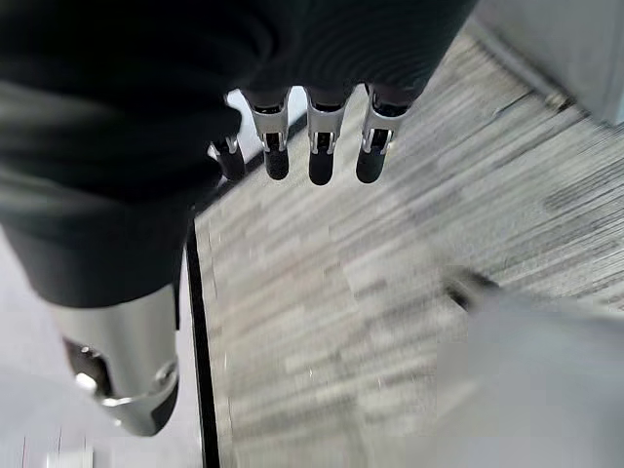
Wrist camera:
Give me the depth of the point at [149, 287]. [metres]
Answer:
0.070
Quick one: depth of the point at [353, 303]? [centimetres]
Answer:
71.1
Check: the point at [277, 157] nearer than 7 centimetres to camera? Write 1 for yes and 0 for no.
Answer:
0
